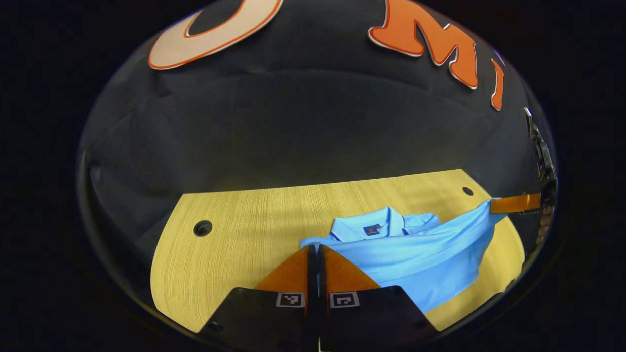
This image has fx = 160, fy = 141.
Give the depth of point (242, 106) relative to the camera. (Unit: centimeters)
22.9

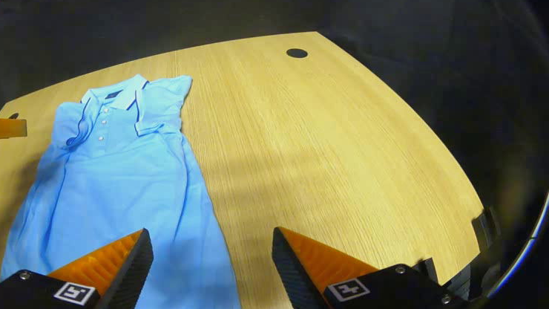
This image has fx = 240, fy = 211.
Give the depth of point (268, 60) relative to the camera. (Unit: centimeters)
49.9

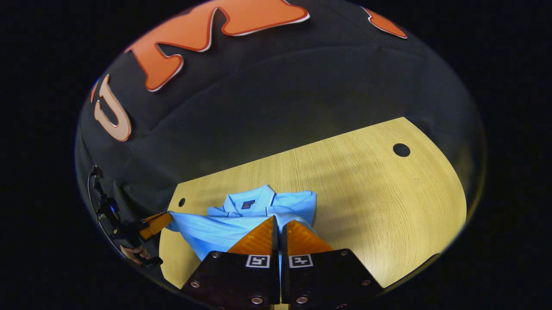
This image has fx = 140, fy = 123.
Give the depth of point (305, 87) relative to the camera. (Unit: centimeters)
23.6

